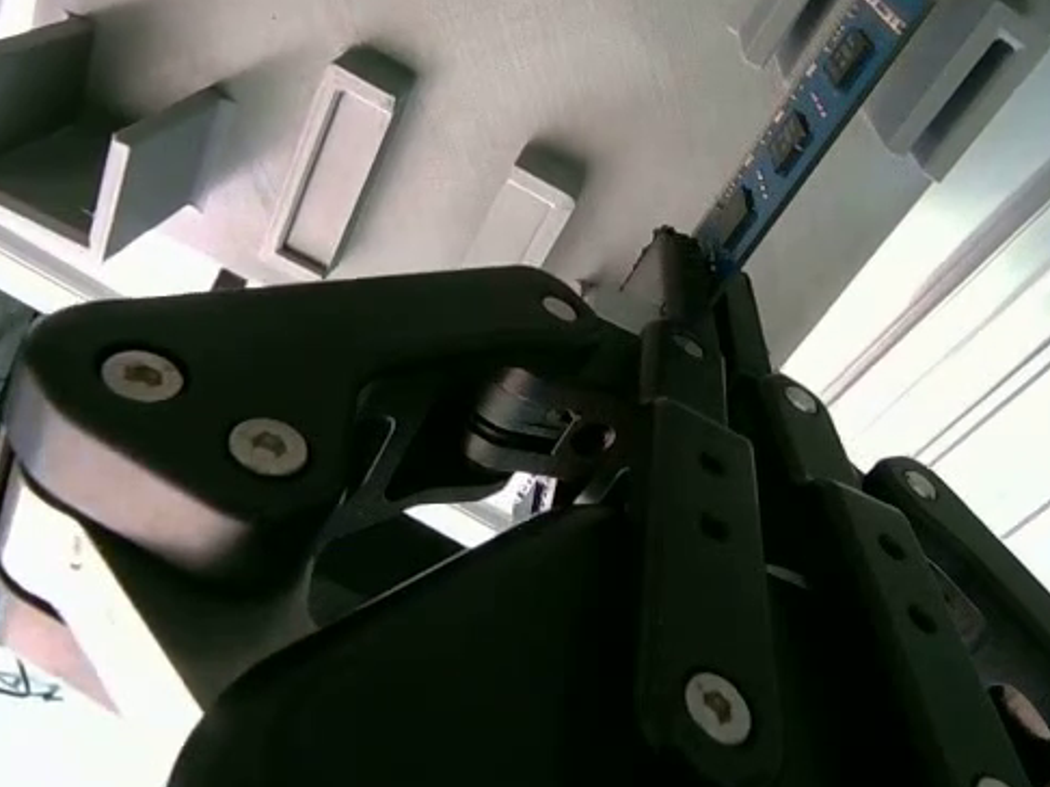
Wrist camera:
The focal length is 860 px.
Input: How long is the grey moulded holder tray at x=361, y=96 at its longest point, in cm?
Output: ~6.1 cm
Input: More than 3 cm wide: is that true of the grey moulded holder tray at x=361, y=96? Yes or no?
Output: no
